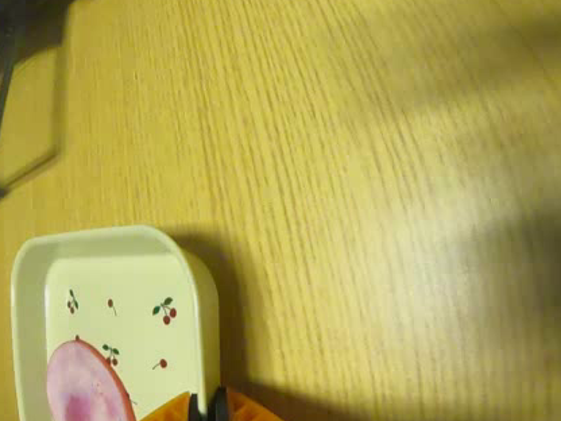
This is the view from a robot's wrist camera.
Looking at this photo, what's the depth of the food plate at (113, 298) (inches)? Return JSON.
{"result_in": 7.1}
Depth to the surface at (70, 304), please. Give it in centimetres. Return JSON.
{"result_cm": 19.8}
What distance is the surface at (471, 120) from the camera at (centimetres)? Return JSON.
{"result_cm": 13.0}
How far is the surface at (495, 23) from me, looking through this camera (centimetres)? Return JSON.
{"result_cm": 12.7}
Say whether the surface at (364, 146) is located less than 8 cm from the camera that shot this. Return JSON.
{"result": false}
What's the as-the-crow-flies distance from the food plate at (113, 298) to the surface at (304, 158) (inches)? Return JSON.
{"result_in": 4.3}
